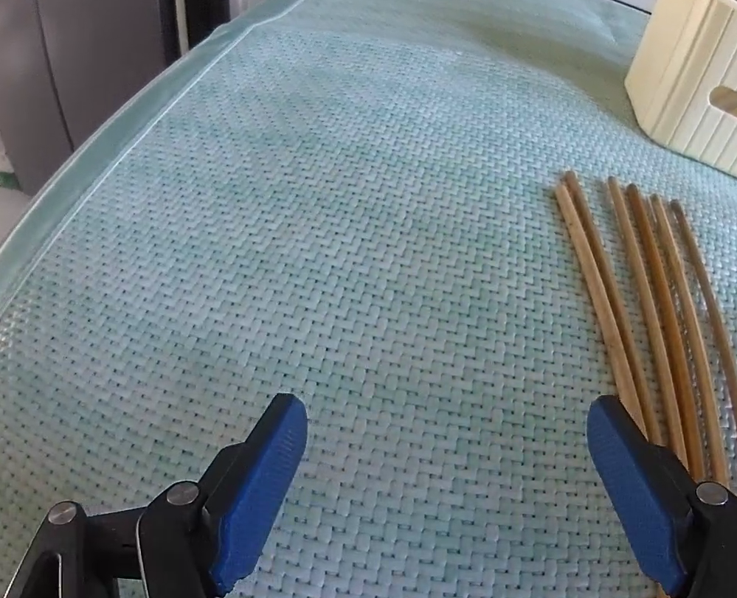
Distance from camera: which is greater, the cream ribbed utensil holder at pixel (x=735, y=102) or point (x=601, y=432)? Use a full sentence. Of the two, the cream ribbed utensil holder at pixel (x=735, y=102) and point (x=601, y=432), the farther is the cream ribbed utensil holder at pixel (x=735, y=102).
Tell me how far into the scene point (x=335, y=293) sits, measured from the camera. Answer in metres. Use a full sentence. The distance from the camera to point (x=335, y=293) is 0.182 m.
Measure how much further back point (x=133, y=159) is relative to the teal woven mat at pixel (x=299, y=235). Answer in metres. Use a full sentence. The depth of point (x=133, y=159) exceeds that of the teal woven mat at pixel (x=299, y=235) by 0.032 m.
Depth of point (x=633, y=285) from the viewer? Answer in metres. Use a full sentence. The camera is separated from point (x=633, y=285) by 0.190 m.
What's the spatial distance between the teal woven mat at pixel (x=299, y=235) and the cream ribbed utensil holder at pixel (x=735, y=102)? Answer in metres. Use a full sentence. Measured point to point, the teal woven mat at pixel (x=299, y=235) and the cream ribbed utensil holder at pixel (x=735, y=102) are 0.306 m apart.
